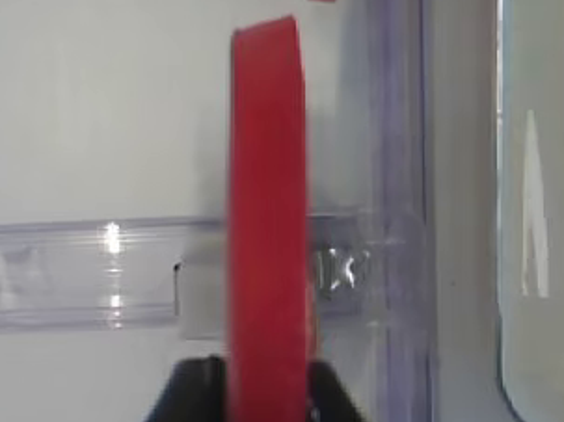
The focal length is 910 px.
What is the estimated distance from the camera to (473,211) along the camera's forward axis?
0.922 feet

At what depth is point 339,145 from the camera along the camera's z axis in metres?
0.28

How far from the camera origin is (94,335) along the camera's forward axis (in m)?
0.29

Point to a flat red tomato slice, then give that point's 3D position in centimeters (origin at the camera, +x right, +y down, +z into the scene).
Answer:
(265, 248), at (-0.2, 0.4, 9.4)

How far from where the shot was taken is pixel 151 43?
27.3 cm

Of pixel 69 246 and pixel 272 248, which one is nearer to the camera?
pixel 272 248

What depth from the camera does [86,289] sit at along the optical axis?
0.29 m

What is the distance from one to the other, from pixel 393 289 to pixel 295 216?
19.5 centimetres

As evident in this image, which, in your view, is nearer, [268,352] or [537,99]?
[268,352]

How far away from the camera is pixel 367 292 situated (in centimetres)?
28.7

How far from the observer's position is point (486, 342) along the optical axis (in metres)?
0.29

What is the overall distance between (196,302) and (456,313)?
0.293ft

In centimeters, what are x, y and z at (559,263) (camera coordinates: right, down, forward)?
(8.5, 1.6, 28.6)

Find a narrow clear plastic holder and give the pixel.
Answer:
(21,283)

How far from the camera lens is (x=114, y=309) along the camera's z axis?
0.29m

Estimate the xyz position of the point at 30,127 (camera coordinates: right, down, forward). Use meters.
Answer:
(-0.077, -0.026, 0.277)

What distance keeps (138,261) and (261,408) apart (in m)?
0.20

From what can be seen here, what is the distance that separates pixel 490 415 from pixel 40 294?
0.485ft
